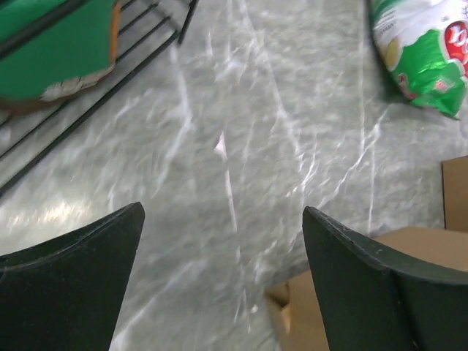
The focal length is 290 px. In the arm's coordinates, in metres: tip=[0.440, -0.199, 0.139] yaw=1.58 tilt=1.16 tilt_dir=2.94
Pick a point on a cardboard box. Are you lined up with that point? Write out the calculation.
Cardboard box: at (291, 300)
Spot straight below the gripper: (169, 224)
Gap right in the image ≈ 0.099 m
Gap up in the image ≈ -0.064 m
Image right, in the arm's axes = (cos(yaw), sin(yaw)) = (cos(1.58), sin(1.58)) = (-0.009, 1.000)
Image up, in the arm's axes = (-sin(yaw), cos(yaw)) = (-1.000, -0.009)
Move = gap right × image right + gap up × image up = 0.099 × (-0.009, 1.000) + (-0.064) × (-1.000, -0.009) = (0.063, 0.100) m
Goal = tip + move = (0.440, -0.199) + (0.063, 0.100) = (0.503, -0.099) m
Length of the move = √(0.063² + 0.100²) = 0.118 m
Lined up (within 0.02 m)? 0.118 ≥ 0.02, so no
